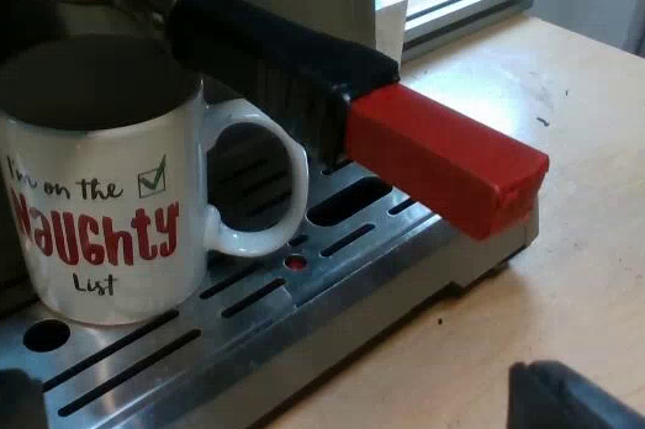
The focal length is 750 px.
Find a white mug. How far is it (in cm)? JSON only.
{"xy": [106, 131], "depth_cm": 25.7}
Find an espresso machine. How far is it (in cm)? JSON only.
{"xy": [413, 217], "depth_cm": 37.4}
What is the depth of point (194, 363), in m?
0.300
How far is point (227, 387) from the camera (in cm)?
29.8
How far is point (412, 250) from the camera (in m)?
0.361
